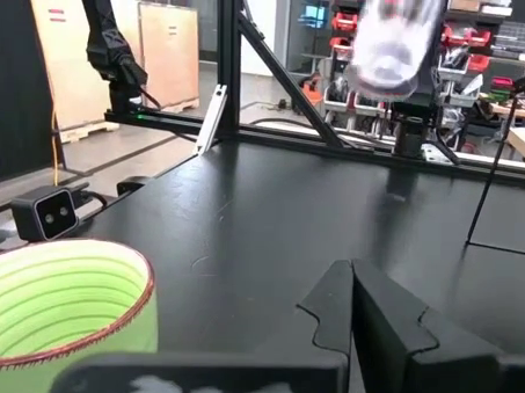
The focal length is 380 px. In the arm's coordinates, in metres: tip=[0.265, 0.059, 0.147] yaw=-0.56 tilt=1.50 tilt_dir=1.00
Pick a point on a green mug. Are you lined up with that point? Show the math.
Green mug: pixel (50, 304)
Spot straight below the gripper: below the picture
Offset right in the picture ≈ -0.144 m
Offset up in the picture ≈ 0.069 m
Picture right, in the arm's axes = (cos(yaw), sin(yaw)) = (cos(-0.56), sin(-0.56)) = (0.847, -0.531)
Picture up, in the arm's axes = (-sin(yaw), cos(yaw)) = (0.531, 0.847)
Move = offset right * picture right + offset up * picture up = -0.144 * (0.847, -0.531) + 0.069 * (0.531, 0.847) = (-0.085, 0.135) m
New position = tip + move = (0.265, 0.059) + (-0.085, 0.135) = (0.180, 0.194) m
Length of the move = sqrt((-0.085)^2 + 0.135^2) = 0.160 m
Lined up (within 0.02 m)? 0.160 >= 0.02, so no
